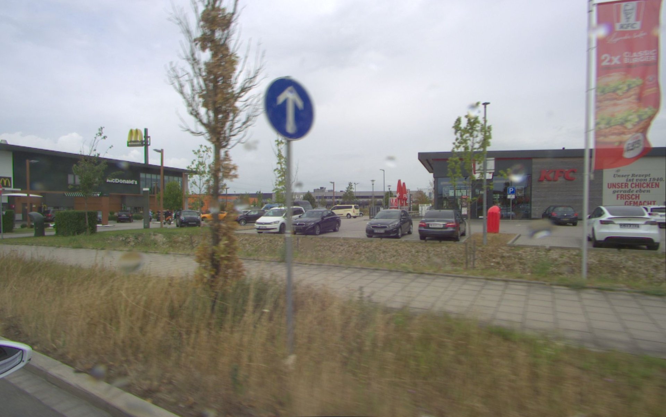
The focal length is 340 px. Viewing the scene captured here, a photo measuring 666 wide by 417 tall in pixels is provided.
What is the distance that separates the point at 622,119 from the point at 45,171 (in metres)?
61.0

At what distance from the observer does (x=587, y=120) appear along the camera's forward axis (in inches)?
334

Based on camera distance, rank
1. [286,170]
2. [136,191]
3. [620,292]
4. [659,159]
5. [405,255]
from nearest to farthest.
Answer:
[620,292], [286,170], [405,255], [659,159], [136,191]

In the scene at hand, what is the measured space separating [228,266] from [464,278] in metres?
4.78

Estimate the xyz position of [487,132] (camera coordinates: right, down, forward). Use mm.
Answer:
(4752, -2433, 10471)

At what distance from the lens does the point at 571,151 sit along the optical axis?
30.1 metres

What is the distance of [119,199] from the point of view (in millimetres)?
57478

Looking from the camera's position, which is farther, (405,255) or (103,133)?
(103,133)

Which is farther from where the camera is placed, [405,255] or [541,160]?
[541,160]

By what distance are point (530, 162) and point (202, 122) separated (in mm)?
33846

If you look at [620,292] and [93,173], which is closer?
[620,292]

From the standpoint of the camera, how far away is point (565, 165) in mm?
30530

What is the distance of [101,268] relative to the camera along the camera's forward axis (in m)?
7.87

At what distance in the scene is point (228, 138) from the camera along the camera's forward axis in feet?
14.0

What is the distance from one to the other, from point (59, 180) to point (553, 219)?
6054 cm

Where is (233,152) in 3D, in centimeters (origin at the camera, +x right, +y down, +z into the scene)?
(-128, -76, 434)

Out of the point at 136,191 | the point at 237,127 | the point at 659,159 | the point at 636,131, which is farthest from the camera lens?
the point at 136,191

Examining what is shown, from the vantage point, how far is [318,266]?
8460 millimetres

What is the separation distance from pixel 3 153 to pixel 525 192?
74.2 meters

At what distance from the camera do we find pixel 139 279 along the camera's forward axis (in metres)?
6.12

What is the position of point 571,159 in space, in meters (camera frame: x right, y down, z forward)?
(21.23, -4.76, 30.36)

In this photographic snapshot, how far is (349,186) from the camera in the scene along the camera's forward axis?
65358 millimetres

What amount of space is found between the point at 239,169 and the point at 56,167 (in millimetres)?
58693
